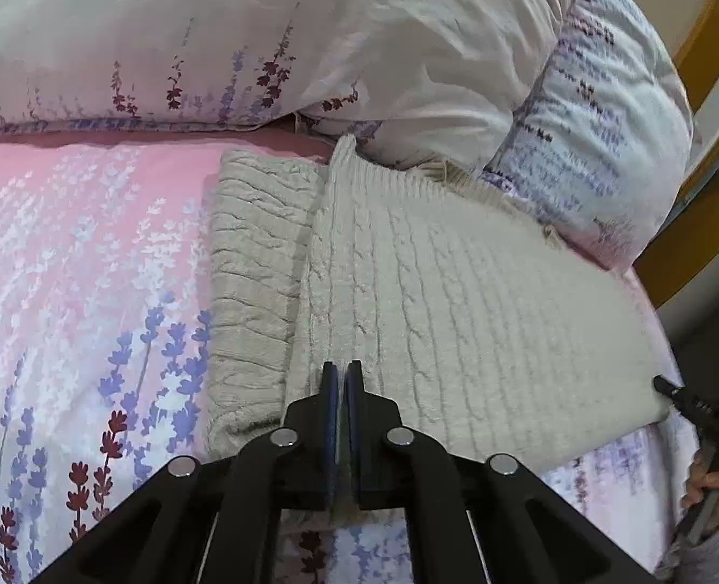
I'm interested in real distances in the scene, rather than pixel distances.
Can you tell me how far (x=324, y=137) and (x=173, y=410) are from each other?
0.730 feet

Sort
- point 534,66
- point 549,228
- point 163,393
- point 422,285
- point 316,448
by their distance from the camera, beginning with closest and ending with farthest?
point 316,448, point 163,393, point 422,285, point 534,66, point 549,228

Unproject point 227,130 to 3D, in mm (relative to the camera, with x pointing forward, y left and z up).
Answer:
(210, 97, 120)

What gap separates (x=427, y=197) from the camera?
0.774 feet

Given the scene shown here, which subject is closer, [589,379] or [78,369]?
[78,369]

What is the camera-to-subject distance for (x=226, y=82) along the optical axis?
0.165m

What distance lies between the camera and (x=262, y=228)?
6.07 inches

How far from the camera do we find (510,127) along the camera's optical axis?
0.275 metres

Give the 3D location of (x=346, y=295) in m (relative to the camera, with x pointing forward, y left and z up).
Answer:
(0.144, 0.006, -0.001)

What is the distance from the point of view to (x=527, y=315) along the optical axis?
0.192 m

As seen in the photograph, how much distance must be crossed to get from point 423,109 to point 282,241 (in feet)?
0.484

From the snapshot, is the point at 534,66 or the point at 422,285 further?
the point at 534,66

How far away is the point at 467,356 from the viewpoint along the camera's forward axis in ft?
0.498

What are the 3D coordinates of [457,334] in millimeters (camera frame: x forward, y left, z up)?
(157, -49, -21)

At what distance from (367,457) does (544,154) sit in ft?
1.139

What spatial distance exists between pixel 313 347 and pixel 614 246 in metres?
0.470

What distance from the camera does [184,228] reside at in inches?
6.15

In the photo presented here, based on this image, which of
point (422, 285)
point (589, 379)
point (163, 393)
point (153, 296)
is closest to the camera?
point (163, 393)

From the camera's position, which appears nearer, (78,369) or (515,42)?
(78,369)

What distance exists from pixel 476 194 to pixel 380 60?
160 mm

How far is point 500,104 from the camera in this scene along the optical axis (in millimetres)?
247

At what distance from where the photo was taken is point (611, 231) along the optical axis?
0.351m

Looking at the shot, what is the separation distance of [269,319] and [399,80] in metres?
0.175
